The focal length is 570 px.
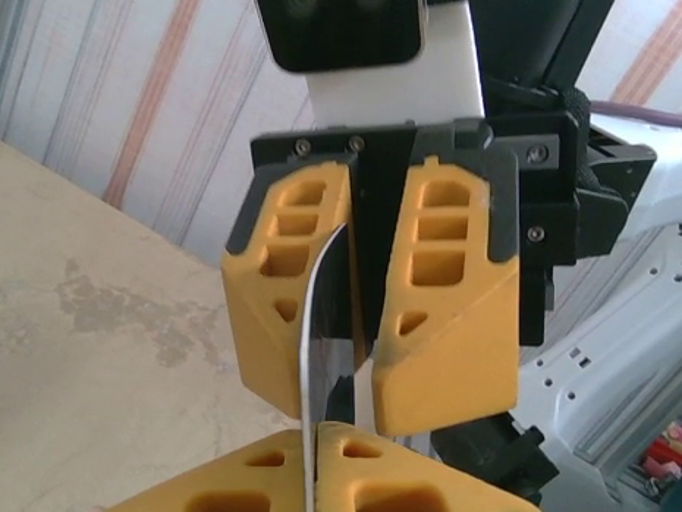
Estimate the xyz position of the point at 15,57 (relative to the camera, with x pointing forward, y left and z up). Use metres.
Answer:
(0.771, 0.462, 0.281)

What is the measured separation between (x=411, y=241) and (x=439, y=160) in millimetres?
33

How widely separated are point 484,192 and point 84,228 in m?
0.626

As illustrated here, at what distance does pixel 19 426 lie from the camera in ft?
1.312

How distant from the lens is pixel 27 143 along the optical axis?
31.77 inches

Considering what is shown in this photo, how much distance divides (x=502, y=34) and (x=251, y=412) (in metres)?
0.424

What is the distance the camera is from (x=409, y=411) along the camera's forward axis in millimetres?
105

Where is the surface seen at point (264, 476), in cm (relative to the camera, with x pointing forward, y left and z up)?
(7.4, 1.0, -2.8)

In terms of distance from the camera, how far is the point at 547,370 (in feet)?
1.461

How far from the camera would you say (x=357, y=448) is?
0.274 ft

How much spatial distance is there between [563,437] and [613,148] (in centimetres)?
23.1

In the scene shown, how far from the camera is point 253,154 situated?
168mm

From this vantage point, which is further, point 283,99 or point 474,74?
point 283,99

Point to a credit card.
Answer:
[313,348]

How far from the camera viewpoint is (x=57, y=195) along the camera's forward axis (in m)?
0.693

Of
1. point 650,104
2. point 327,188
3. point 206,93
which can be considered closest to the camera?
point 327,188

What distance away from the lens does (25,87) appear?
2.565 ft

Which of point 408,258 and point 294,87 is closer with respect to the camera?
point 408,258
